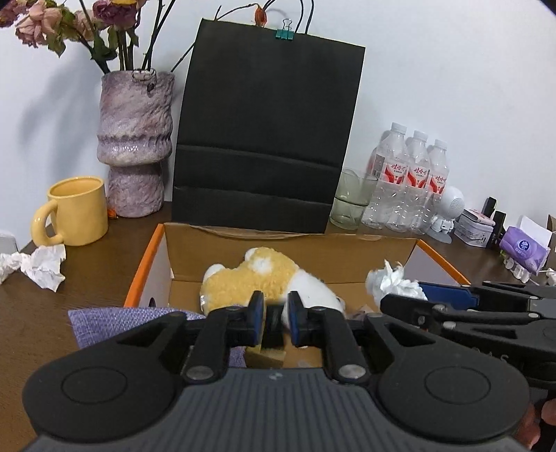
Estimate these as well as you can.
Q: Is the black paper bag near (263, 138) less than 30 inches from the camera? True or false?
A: True.
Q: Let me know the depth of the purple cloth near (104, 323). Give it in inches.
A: Close to 4 inches.
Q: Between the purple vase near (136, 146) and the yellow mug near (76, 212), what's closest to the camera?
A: I'd say the yellow mug.
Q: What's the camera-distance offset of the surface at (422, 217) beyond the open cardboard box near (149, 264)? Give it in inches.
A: About 14 inches further away.
